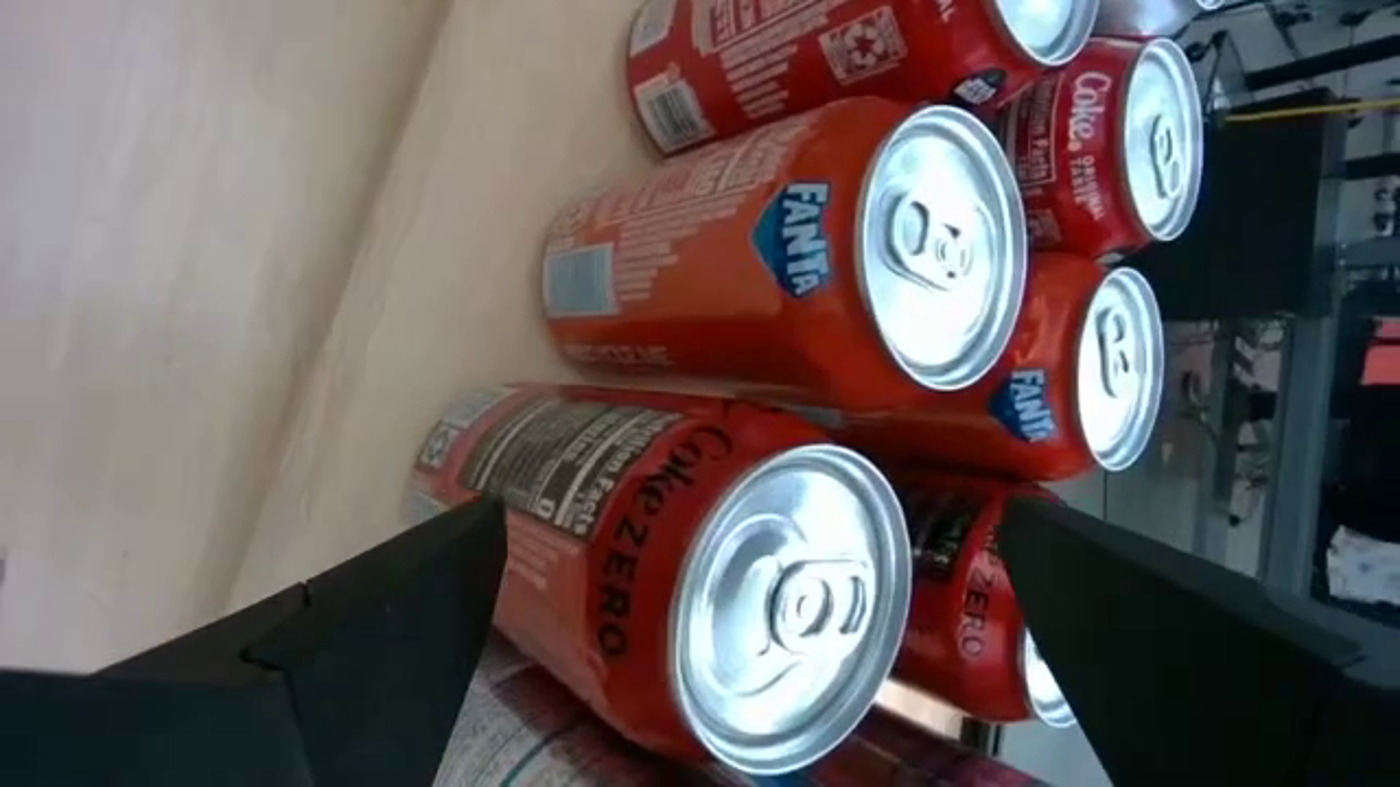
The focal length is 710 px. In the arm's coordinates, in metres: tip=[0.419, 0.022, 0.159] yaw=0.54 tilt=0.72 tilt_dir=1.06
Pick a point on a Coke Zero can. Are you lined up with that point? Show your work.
Coke Zero can: at (712, 573)
Spot straight below the gripper: (759, 517)
Offset right in the image: about -0.009 m
Offset up in the image: about -0.007 m
Image right, in the arm's axes = (cos(yaw), sin(yaw)) = (cos(0.54), sin(0.54)) = (0.858, 0.514)
Image up, in the arm's axes = (-sin(yaw), cos(yaw)) = (-0.514, 0.858)
Move = offset right * image right + offset up * image up = -0.009 * (0.858, 0.514) + (-0.007) * (-0.514, 0.858) = (-0.004, -0.011) m
Target = tip + move = (0.419, 0.022) + (-0.004, -0.011) = (0.415, 0.011) m
Length of the move = sqrt((-0.004)^2 + (-0.011)^2) = 0.012 m
Lined up (within 0.02 m)? 0.012 < 0.02, so yes
